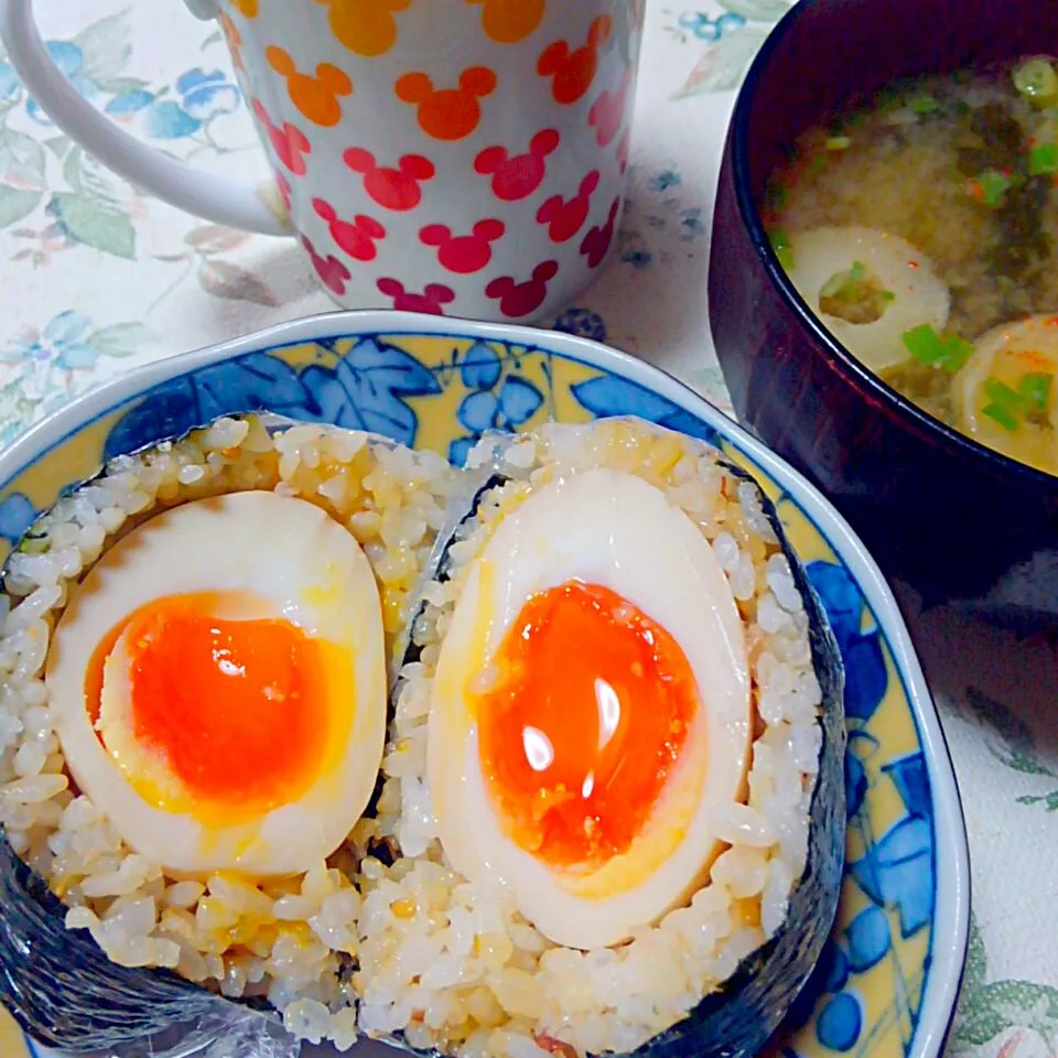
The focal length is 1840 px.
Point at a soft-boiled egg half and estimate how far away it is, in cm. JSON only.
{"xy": [590, 708], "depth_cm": 20.9}
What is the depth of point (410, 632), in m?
0.22
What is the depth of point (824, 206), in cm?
24.6
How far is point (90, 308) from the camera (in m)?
0.27
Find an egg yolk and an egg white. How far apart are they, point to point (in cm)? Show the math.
Egg yolk: at (583, 724), depth ~ 20.8 cm
Egg white: at (678, 602), depth ~ 20.9 cm
Difference in the image plane ~ 1.8 cm
Depth difference = 20.9 - 20.8 = 0.1 cm
Distance = sqrt(difference in the image plane**2 + depth difference**2) = sqrt(1.8**2 + 0.1**2) = 1.8 cm
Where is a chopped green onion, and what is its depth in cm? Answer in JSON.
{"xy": [937, 348], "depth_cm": 23.3}
